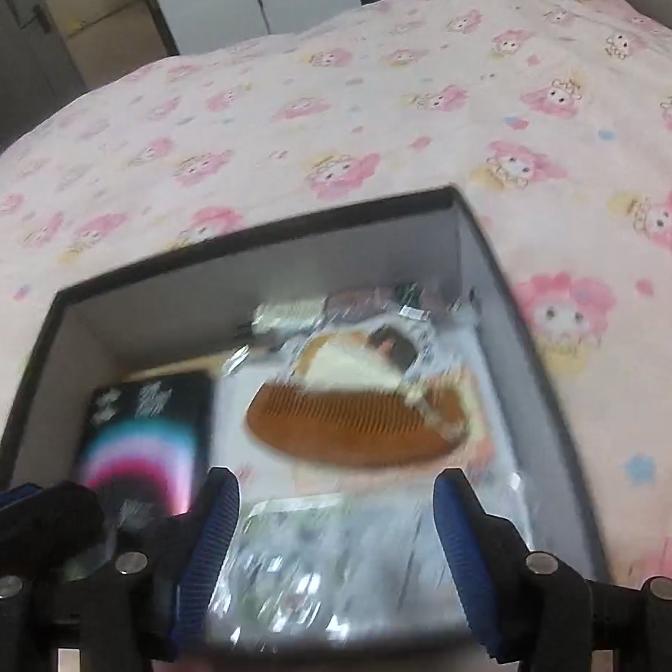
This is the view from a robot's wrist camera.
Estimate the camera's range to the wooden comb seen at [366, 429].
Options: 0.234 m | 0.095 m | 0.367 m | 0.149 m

0.234 m

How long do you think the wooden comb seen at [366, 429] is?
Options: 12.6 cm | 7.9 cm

12.6 cm

